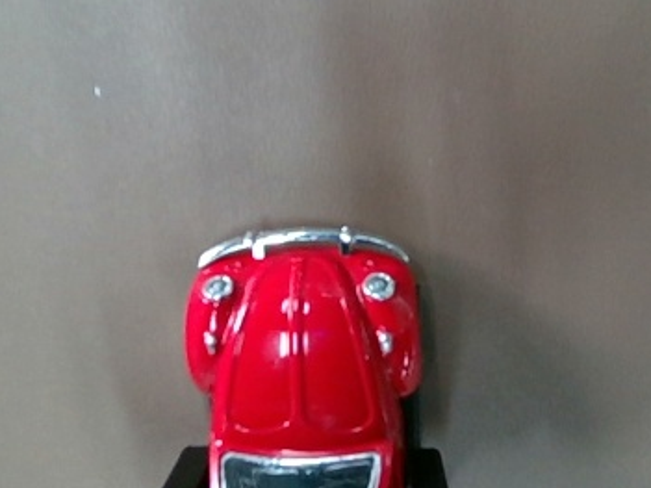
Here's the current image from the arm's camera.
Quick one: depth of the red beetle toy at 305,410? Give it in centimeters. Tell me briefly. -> The red beetle toy at 305,410 sits about 12.5 centimetres away.
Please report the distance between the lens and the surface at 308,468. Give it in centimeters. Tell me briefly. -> About 12.4 centimetres from the camera.
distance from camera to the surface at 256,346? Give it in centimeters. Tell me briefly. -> About 12.9 centimetres from the camera.
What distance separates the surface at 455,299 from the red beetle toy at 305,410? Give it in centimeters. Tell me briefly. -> About 4.9 centimetres apart.
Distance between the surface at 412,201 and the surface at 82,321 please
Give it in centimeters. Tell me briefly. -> It's about 7.8 centimetres.
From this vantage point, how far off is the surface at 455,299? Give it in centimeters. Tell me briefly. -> Estimated at 15.7 centimetres.
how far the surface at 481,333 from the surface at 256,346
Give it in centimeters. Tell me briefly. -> Estimated: 5.6 centimetres.
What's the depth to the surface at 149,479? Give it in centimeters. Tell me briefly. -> The camera is 17.7 centimetres from the surface at 149,479.
